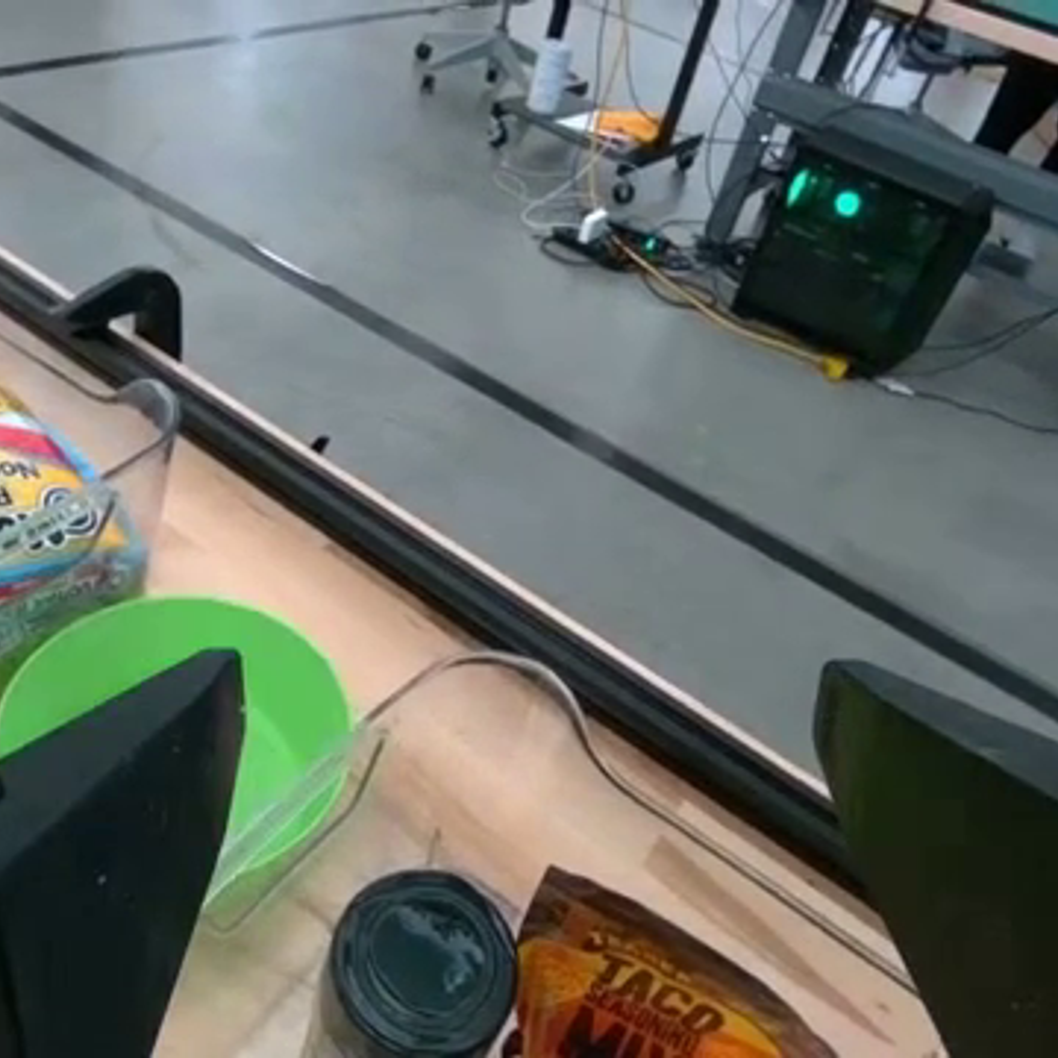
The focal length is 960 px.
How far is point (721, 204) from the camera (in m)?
2.968
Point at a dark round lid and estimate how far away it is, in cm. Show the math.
Location: (430, 956)
Endpoints: (327, 962), (515, 962)
Span in the image = 515 − 327 = 188 px
Physical span ≈ 4.4 cm
Distance = focal length × physical span / span in the image = 960 × 4.4 / 188 = 22.5 cm
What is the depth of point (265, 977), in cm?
31.6
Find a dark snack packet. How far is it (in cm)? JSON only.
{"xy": [639, 997], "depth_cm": 25.3}
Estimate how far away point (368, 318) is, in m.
2.420
